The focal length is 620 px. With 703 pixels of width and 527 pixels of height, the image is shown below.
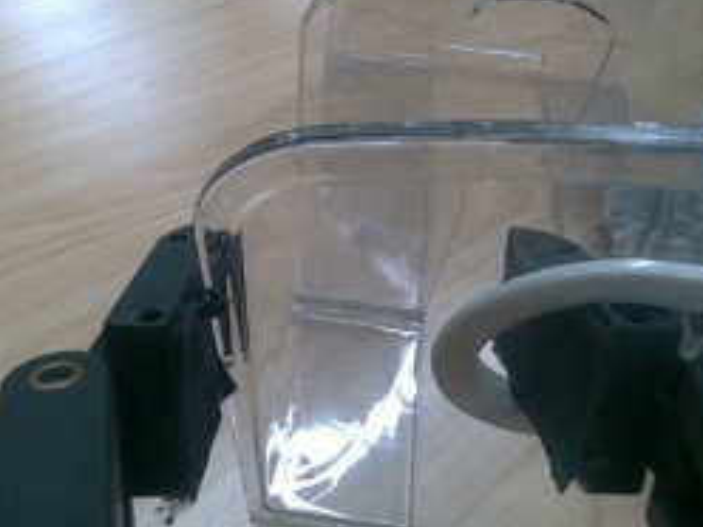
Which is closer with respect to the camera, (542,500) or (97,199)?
(542,500)

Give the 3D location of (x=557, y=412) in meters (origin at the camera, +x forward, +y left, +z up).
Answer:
(0.091, -0.030, -0.022)

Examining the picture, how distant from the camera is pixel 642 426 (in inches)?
3.20

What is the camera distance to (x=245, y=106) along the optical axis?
0.289 m

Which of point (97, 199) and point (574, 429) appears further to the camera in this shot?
point (97, 199)

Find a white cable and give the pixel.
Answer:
[602, 287]

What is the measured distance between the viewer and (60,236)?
0.234 m

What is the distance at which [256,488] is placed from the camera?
17.0 centimetres

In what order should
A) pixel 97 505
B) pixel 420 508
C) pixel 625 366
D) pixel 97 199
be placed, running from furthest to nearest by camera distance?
1. pixel 97 199
2. pixel 420 508
3. pixel 625 366
4. pixel 97 505

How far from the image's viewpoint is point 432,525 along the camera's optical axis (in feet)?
0.581

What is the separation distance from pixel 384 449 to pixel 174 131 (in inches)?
6.71

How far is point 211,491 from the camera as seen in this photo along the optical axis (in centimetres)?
17.9

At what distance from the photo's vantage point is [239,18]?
0.335m

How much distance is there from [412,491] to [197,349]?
0.120 meters

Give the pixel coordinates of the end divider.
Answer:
(406,225)

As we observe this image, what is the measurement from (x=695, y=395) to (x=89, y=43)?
0.324m

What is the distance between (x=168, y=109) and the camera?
0.284 meters

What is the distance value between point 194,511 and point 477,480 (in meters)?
0.085

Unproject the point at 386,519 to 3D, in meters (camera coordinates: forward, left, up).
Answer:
(0.177, -0.010, -0.075)
